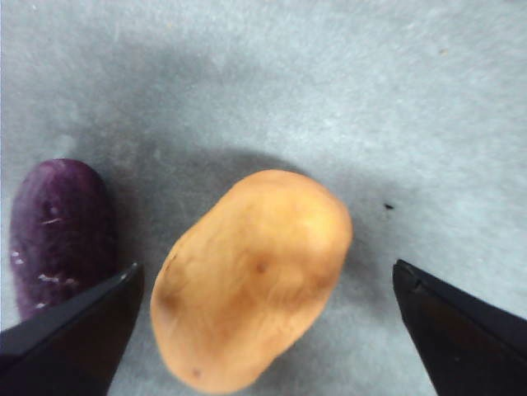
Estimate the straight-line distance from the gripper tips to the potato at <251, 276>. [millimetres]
The gap is 11 mm.

